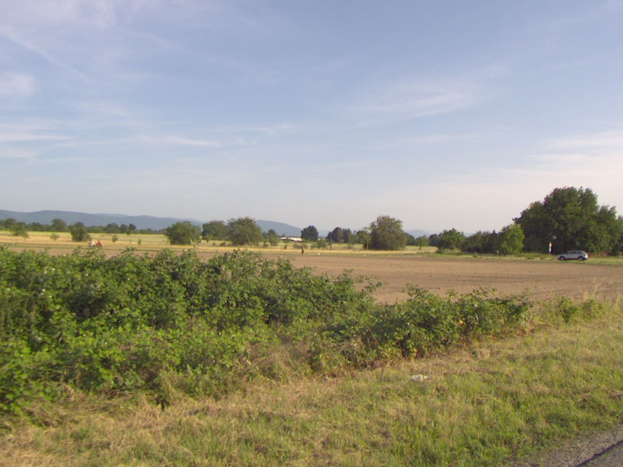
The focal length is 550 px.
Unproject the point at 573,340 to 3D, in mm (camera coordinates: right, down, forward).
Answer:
(4412, 1749, 9444)

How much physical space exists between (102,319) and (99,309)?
0.53 meters

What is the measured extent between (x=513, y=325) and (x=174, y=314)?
7.19 m

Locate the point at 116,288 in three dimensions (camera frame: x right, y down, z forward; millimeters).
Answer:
(-4419, 1189, 12322)

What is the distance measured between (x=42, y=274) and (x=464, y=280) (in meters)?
25.8

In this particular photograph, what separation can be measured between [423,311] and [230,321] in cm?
404

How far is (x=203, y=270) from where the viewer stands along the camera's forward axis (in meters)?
13.6

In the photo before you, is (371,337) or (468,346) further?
(468,346)

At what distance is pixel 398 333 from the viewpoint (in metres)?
9.15

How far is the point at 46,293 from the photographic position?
1154 cm

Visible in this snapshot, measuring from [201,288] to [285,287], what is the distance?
2191mm

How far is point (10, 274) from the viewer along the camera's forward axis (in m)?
13.6

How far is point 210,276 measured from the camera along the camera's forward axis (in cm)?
1436

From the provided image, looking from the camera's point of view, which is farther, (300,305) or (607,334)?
(300,305)

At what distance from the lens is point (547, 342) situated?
31.1 ft

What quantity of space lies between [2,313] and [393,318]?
7.35 m

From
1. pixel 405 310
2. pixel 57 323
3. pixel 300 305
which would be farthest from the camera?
pixel 300 305

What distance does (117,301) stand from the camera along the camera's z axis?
37.7ft

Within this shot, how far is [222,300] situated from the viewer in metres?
11.9

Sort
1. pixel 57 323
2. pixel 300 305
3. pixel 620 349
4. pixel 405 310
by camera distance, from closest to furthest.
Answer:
pixel 620 349 < pixel 405 310 < pixel 57 323 < pixel 300 305

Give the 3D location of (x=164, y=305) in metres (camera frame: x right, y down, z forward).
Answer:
(-3.08, 1.44, 11.41)

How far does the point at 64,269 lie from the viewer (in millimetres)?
12680

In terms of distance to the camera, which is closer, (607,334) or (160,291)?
(607,334)
